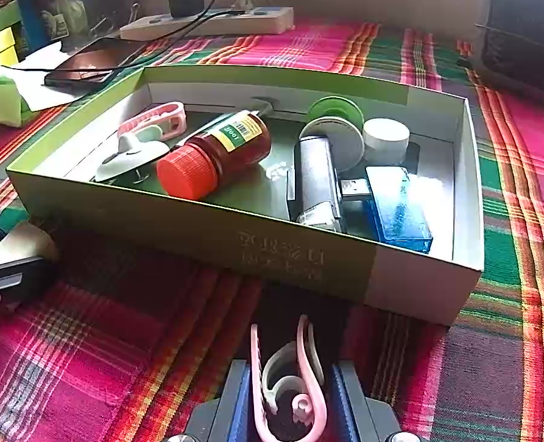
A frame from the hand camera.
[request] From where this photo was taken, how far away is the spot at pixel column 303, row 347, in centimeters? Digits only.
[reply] 12
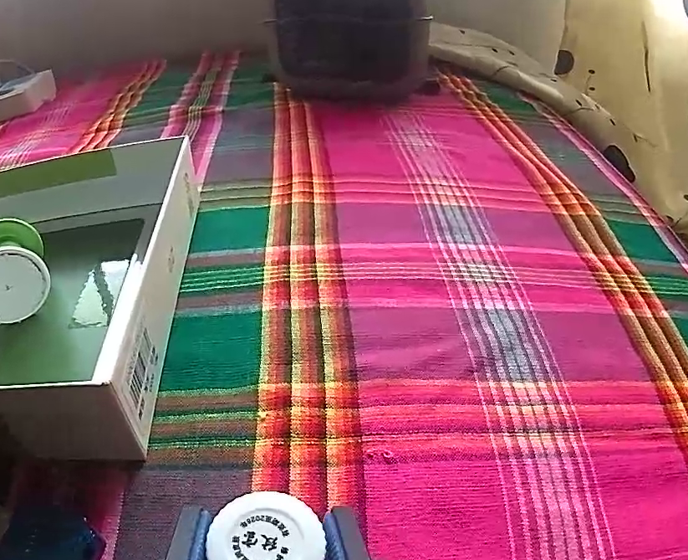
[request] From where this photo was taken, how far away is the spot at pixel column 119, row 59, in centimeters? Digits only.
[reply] 53
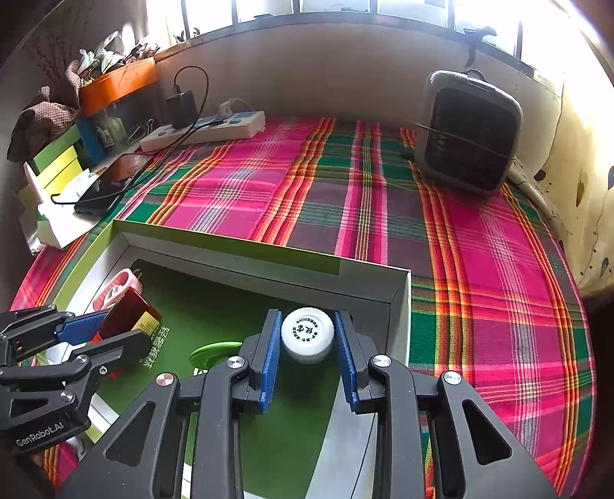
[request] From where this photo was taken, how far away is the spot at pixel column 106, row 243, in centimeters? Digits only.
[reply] 16
